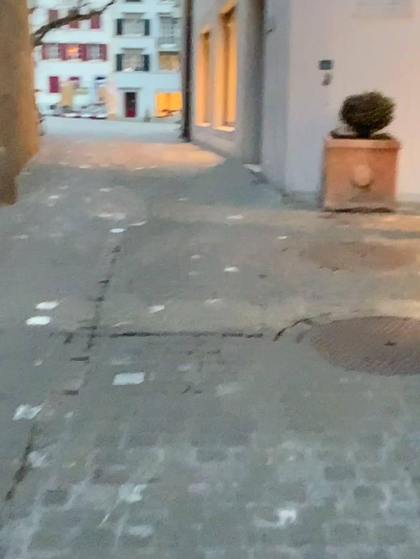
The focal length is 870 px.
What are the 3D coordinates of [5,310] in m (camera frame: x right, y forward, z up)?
(-0.90, 3.83, -0.14)

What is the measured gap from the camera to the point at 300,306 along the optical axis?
3949mm

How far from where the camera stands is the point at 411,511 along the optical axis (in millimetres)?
2258

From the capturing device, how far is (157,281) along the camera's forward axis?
4.33m

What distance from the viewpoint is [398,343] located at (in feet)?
11.4

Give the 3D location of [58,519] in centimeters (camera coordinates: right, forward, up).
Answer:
(-39, 224, -61)

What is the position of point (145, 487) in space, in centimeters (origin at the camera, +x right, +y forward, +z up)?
(-18, 239, -57)

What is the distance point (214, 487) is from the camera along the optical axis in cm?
239

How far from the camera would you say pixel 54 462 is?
253 cm

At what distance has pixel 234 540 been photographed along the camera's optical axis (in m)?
2.14

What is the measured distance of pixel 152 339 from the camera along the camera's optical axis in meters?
3.53

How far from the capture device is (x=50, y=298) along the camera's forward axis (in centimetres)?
406
